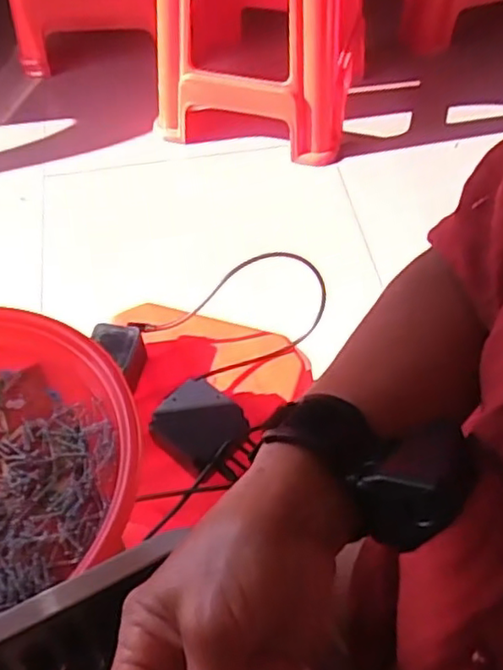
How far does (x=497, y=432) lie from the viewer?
274 millimetres

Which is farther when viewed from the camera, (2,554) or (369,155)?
(369,155)

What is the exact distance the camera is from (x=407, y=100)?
1.584 metres

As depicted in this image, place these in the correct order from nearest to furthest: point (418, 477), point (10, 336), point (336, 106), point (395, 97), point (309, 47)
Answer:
point (418, 477), point (10, 336), point (309, 47), point (336, 106), point (395, 97)

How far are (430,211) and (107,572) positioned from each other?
1.377m

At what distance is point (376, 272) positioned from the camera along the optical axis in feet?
5.082

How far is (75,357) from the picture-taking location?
0.420 metres

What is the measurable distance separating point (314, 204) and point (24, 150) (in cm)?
64.8

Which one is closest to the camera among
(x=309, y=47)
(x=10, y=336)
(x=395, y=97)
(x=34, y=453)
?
(x=34, y=453)

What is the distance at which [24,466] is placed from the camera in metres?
0.388

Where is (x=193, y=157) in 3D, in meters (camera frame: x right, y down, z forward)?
(-0.126, -0.378, 1.385)

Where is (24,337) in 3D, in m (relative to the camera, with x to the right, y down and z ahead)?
(-0.156, 0.002, 0.438)

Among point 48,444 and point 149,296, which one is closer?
point 48,444

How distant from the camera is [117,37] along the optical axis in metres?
1.582

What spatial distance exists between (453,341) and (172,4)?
4.463 ft

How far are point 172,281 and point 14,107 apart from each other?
62.2 centimetres

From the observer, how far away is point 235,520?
0.824 ft

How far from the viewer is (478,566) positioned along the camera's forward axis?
302 mm

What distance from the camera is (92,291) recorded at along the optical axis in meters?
1.436

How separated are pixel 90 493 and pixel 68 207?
1.092 metres

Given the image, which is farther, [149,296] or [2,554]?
[149,296]

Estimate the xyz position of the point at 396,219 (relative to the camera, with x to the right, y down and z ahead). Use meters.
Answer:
(0.337, -0.269, 1.521)

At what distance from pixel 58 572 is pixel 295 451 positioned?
16.9cm
